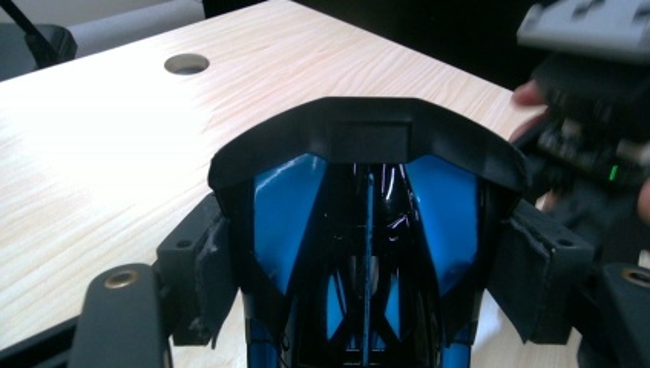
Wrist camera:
The camera sees the desk at (x=114, y=152) at a depth of 27.8 cm.
Of the two, pixel (x=175, y=269) and pixel (x=26, y=203), the one nearest the camera is pixel (x=175, y=269).
The desk at (x=114, y=152) and pixel (x=175, y=269) are 26.1 cm apart.
The camera is separated from pixel (x=29, y=120) by 29.3 cm.
Pixel (x=138, y=256) lies at a distance from pixel (x=290, y=315) of about 17.9 cm.
The segment joining pixel (x=80, y=235) and pixel (x=26, y=203) has a length of 5.3 cm.
